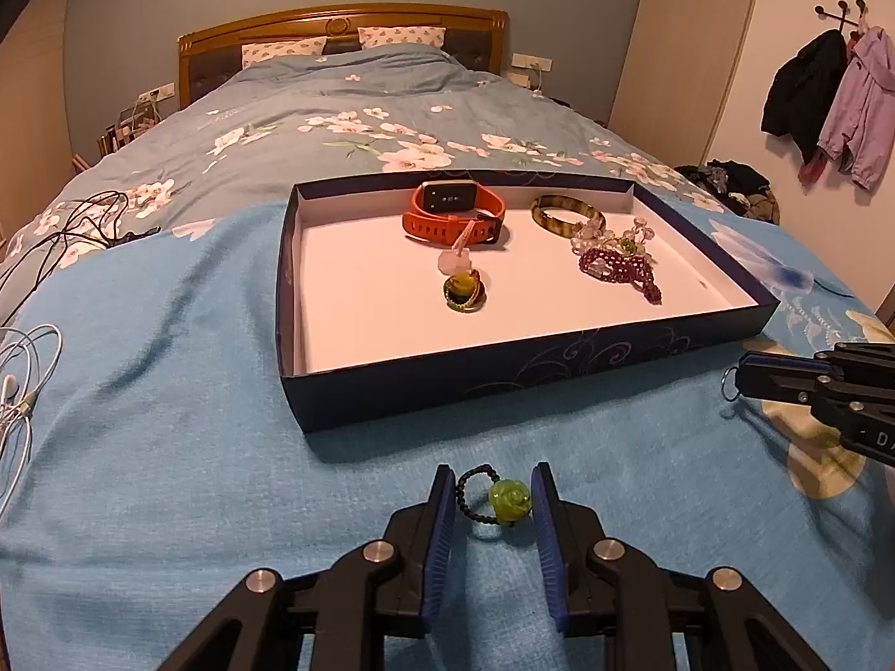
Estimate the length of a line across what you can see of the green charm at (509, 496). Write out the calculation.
True span: about 1.4 cm
Opposite edges: (503, 479), (519, 520)
Span in the image = sqrt((519 - 503)^2 + (520 - 479)^2) = 44 px
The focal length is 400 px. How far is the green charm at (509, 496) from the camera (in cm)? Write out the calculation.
Depth = focal length * true span / span in the image = 400 * 1.4 / 44 = 12.7 cm
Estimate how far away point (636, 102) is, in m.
1.926
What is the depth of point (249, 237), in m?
0.222
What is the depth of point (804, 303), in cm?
30.4
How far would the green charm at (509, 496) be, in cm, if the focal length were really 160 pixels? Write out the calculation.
Depth = focal length * true span / span in the image = 160 * 1.4 / 44 = 5.1 cm
